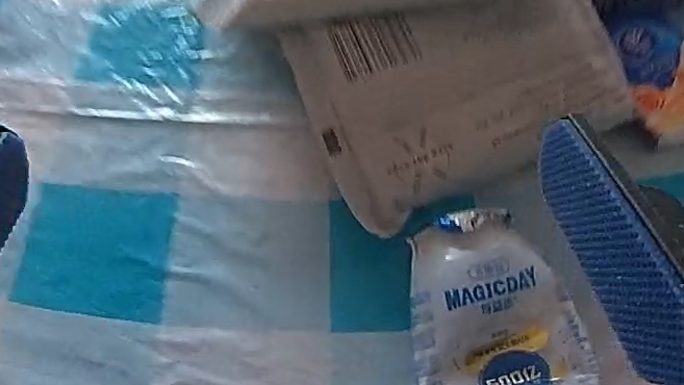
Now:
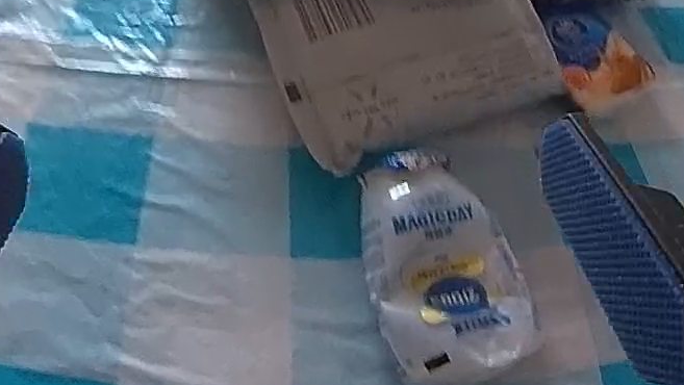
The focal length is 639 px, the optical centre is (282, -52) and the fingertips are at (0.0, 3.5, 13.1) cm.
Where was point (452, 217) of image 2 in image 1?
[512, 287]
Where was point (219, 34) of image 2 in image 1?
[249, 70]
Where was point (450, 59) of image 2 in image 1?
[508, 94]
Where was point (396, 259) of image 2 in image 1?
[449, 337]
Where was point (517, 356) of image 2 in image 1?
out of view
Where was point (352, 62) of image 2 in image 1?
[397, 105]
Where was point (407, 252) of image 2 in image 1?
[462, 330]
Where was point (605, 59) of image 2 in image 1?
[679, 75]
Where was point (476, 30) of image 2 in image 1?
[537, 57]
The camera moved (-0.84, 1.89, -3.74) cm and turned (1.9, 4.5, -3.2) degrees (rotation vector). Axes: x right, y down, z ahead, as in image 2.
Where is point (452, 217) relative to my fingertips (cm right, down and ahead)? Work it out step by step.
Same point in image 1: (512, 287)
Lens distortion: too large to triangulate
Estimated depth ≈ 21.1 cm
Right of the camera ≈ 6.2 cm
Down from the camera ≈ 9.8 cm
From the fingertips = (right, down, depth) - fingertips = (6.2, 9.8, 21.1) - (0.0, 3.5, 13.1) = (6.2, 6.3, 8.0) cm
If I closed now, would that point be between the fingertips? no
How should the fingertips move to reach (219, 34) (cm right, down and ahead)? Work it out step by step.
Same point in image 1: (249, 70)
Lens distortion: small
Corrected for the turn = (249, 70) rotated by (-1.9, -4.5, 3.2) degrees = (191, 90)
Parallax in y = 90 - 34 = 56 px
Pixels from centre = 90 - (-52) = 142 px
Depth = (focal length * move down - pixels from centre * move ahead) / parallax = (639 * 1.89 - 142 * (-3.74)) / 56 = (1207.71 - (-531.08)) / 56 = 1738.79 / 56 = 31.0 cm
Right of the camera = (x - centre x) * depth / focal length = (219 - 282) * 31.0 / 639 = -3.1 cm
Down from the camera = (y - centre y) * depth / focal length = (34 - (-52)) * 31.0 / 639 = 4.2 cm
From the fingertips = (right, down, depth) - fingertips = (-3.1, 4.2, 31.0) - (0.0, 3.5, 13.1) = (-3.1, 0.7, 17.9) cm
If I closed now, would that point be between the fingertips? no
